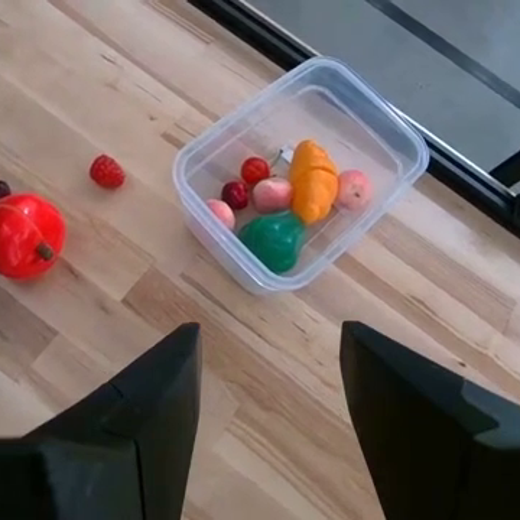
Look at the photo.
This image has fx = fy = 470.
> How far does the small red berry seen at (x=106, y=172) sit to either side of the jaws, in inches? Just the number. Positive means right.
-4.4
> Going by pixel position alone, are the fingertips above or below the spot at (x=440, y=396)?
above
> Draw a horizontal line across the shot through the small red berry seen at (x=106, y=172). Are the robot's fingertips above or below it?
below
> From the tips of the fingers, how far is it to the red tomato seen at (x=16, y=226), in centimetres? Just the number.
25.4
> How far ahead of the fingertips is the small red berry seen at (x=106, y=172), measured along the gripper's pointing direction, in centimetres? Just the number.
27.3
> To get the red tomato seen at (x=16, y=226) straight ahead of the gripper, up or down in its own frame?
down
